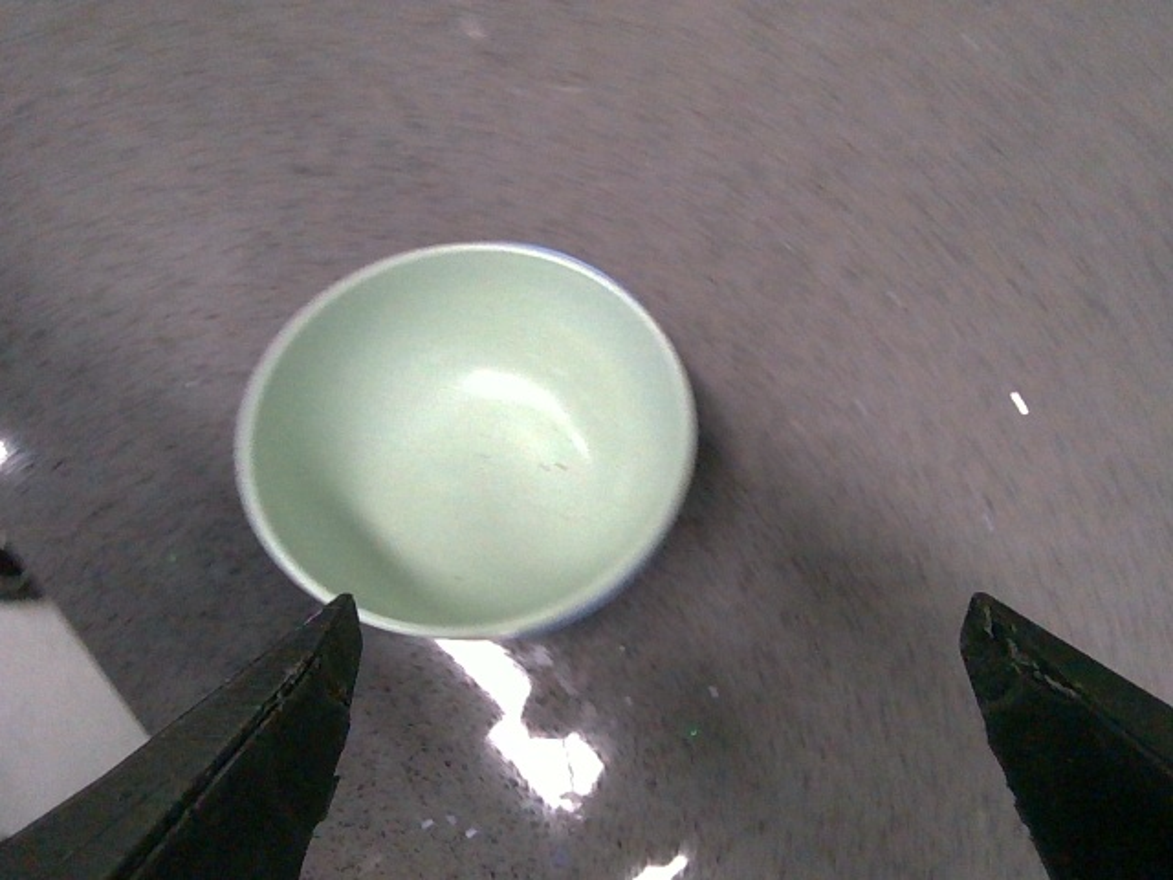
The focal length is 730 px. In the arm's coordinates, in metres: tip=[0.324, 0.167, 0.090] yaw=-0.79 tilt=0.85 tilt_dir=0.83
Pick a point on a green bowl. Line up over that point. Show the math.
Green bowl: pixel (466, 429)
Going straight down, the gripper lands at: (627, 666)
Error right in the image ≈ -0.060 m
Error up in the image ≈ 0.082 m
Image right, in the arm's axes = (cos(yaw), sin(yaw)) = (cos(-0.79), sin(-0.79)) = (0.704, -0.710)
Image up, in the arm's axes = (-sin(yaw), cos(yaw)) = (0.710, 0.704)
Move = error right · image right + error up · image up = -0.060 · (0.704, -0.710) + 0.082 · (0.710, 0.704) = (0.016, 0.100) m
New position = tip + move = (0.324, 0.167) + (0.016, 0.100) = (0.340, 0.267) m
Length of the move = √(0.016² + 0.100²) = 0.101 m
Lined up to begin with (within 0.02 m)? 0.101 ≥ 0.02, so no
